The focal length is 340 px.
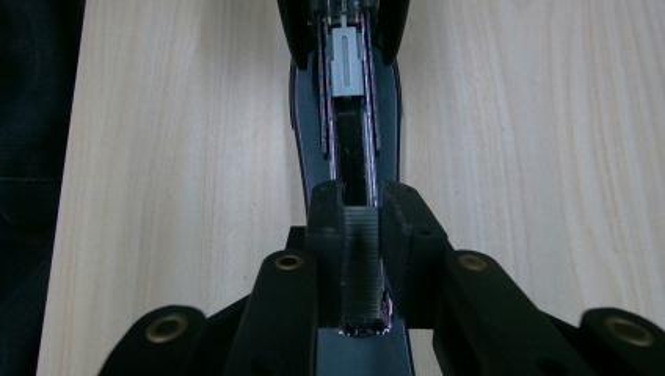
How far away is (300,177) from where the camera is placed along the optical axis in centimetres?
16.7

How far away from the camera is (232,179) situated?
0.168m

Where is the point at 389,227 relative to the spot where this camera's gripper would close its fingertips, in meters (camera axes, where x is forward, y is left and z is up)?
(-0.021, -0.007, -0.002)

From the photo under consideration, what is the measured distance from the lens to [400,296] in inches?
3.13

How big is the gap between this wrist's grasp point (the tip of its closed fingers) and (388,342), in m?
0.060

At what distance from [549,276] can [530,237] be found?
0.019m

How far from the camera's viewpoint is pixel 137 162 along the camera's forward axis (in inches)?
6.75

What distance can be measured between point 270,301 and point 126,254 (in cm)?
13.7

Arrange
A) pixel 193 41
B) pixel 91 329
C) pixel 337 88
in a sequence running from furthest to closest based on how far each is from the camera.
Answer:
pixel 193 41, pixel 91 329, pixel 337 88

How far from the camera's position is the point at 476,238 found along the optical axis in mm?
159

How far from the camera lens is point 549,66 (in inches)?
6.75

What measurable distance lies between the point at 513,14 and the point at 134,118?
20.5 centimetres

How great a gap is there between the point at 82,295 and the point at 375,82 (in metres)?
0.169

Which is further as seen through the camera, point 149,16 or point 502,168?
point 149,16

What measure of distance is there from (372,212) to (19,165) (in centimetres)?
18.5

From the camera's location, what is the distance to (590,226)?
15.8cm

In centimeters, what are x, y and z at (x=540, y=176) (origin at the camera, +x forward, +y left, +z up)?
(16.3, -10.1, 0.6)

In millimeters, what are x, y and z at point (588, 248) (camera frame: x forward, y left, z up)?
(156, -119, -28)

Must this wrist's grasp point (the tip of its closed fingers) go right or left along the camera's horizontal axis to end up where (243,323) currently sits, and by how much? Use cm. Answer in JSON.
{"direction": "left", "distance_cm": 2.3}

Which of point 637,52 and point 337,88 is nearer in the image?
point 337,88

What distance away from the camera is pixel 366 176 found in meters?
0.117

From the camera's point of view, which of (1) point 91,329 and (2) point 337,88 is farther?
(1) point 91,329

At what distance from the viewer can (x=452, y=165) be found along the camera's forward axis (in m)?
0.165

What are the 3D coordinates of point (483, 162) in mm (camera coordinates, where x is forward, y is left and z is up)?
(165, -74, 13)

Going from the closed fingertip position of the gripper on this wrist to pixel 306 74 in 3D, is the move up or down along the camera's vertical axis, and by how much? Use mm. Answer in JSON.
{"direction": "up", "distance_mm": 59}

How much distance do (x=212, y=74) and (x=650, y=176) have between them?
22.1 cm

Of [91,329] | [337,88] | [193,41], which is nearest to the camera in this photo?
[337,88]
